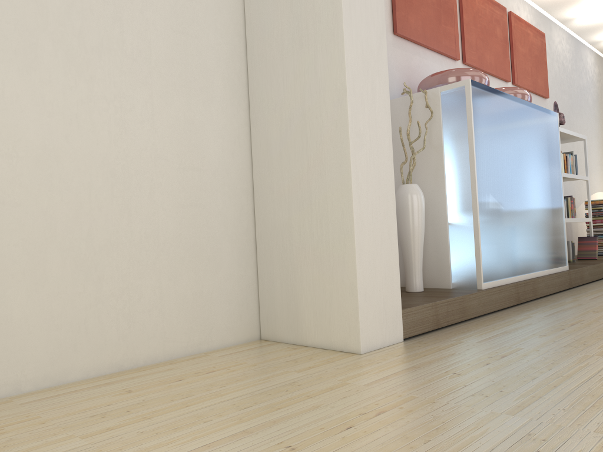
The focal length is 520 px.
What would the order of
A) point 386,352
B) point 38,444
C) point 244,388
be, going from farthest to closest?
point 386,352
point 244,388
point 38,444

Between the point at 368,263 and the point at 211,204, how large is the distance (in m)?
0.89

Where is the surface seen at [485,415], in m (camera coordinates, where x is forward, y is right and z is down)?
(1.55, 0.55, 0.57)

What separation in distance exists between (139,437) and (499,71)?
199 inches

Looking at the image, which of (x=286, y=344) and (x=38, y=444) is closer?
(x=38, y=444)

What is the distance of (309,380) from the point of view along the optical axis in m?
2.05

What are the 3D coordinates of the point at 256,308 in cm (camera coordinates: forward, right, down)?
(295, -25, 47)

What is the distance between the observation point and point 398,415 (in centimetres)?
160

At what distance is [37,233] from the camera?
7.03ft

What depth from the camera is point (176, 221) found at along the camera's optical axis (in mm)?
2613

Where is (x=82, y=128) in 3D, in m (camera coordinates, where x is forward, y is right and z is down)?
(2.30, -0.96, -0.43)

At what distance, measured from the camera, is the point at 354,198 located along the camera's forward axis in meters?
2.47

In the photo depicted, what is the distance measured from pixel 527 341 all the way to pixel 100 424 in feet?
6.43

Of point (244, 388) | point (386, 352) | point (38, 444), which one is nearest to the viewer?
point (38, 444)

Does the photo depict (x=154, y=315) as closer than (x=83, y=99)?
No

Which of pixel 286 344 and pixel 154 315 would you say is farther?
pixel 286 344

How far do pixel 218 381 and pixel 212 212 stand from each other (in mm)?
973

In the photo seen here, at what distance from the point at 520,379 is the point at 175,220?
5.57ft

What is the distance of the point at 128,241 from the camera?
2.42 meters

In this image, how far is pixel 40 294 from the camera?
2137 mm

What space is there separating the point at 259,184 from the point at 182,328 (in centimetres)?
89

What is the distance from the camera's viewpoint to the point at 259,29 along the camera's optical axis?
9.54 ft

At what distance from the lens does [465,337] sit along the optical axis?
2715mm
